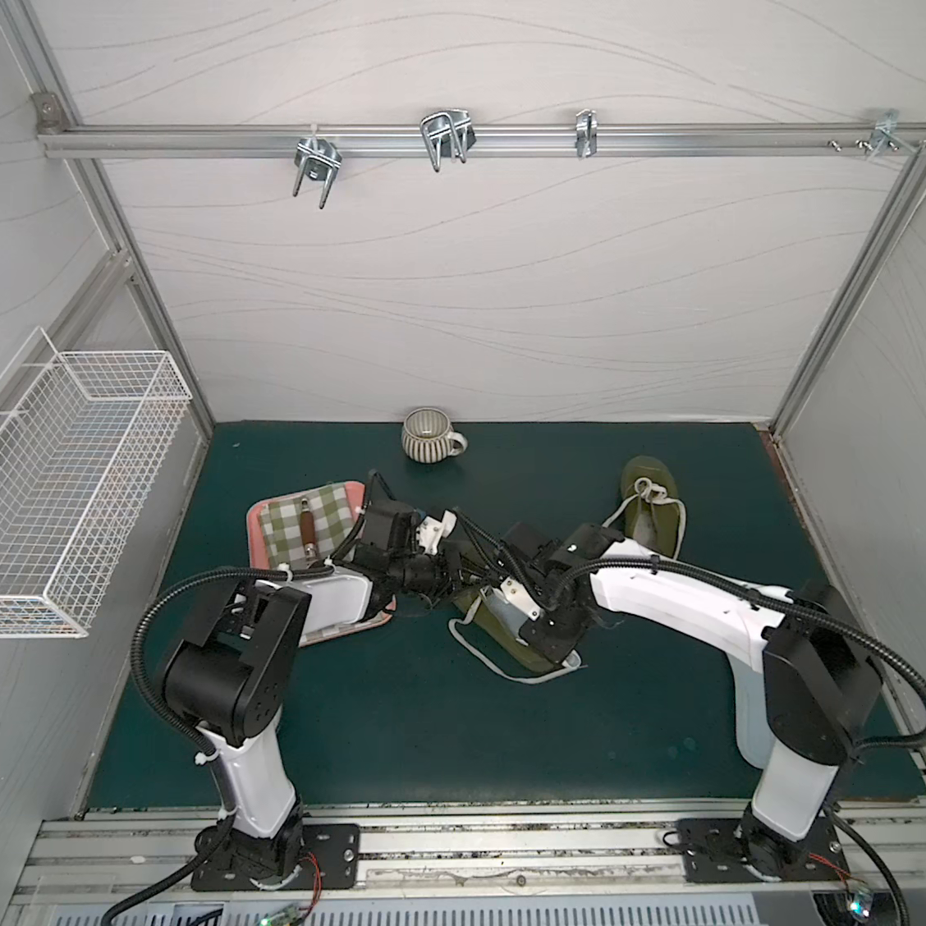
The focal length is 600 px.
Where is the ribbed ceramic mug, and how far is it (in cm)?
(428, 435), 113.4 cm
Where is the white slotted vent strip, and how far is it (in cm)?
(748, 919), 71.7 cm
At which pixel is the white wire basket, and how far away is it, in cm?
(84, 438), 77.5 cm
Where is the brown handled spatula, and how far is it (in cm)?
(306, 521), 106.2 cm
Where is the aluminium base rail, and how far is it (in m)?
(408, 853), 0.765 m
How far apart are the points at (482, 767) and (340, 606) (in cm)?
35.0
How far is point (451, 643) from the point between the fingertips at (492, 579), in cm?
12.5
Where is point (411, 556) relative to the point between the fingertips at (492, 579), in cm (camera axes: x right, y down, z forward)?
-11.6, -4.2, -6.8
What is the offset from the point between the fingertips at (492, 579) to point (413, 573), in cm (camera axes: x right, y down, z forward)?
-11.2, -2.1, -8.3
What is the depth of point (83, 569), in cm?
59.8
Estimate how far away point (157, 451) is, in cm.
73.9
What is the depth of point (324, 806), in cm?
81.6
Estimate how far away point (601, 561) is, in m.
0.612
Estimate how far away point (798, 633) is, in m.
0.531
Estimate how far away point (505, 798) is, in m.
0.807
